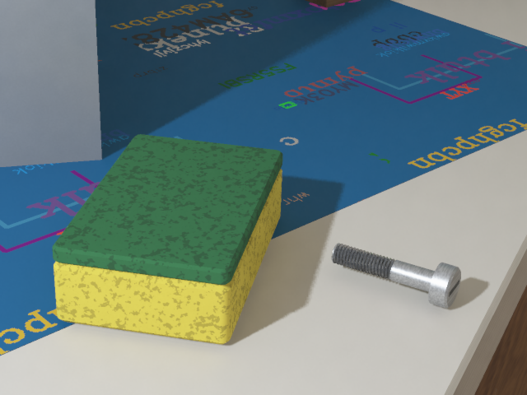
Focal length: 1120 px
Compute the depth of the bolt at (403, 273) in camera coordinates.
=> roughly 396 mm
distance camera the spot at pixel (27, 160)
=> roughly 483 mm
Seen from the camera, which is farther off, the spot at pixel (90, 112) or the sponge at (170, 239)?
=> the spot at pixel (90, 112)
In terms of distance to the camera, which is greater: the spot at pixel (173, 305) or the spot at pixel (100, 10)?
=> the spot at pixel (100, 10)
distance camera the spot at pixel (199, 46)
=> roughly 619 mm
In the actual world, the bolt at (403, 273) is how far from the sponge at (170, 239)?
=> roughly 85 mm
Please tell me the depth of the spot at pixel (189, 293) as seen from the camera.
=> roughly 362 mm
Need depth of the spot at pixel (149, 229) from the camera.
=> roughly 377 mm
